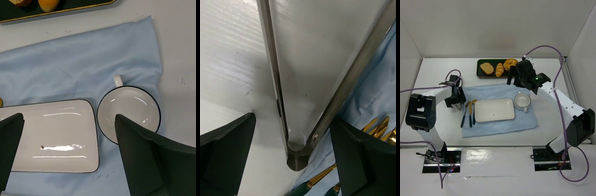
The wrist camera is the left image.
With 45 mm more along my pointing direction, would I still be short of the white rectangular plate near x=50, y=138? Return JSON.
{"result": true}

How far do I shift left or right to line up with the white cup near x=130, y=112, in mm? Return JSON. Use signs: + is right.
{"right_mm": 113}

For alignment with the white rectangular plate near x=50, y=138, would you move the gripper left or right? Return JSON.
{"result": "left"}

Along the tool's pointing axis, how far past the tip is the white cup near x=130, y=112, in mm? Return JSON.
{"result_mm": 94}

